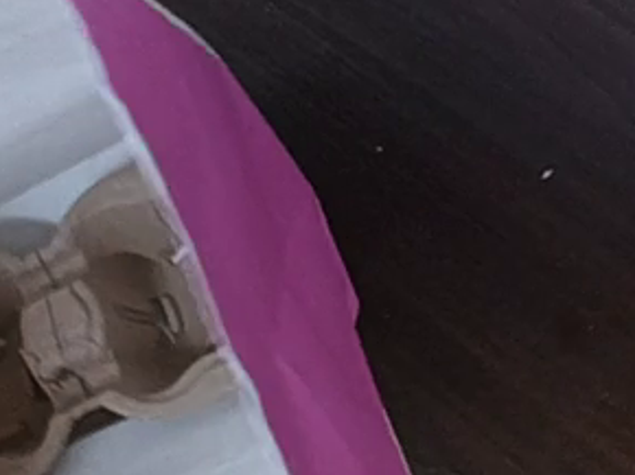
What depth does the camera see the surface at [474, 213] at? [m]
0.332 m
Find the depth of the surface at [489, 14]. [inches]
14.2 in
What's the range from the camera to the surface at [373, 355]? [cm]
32.0 cm
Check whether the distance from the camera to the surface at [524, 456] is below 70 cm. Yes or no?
yes
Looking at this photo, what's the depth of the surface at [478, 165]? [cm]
33.9 cm
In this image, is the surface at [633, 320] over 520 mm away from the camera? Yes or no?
no
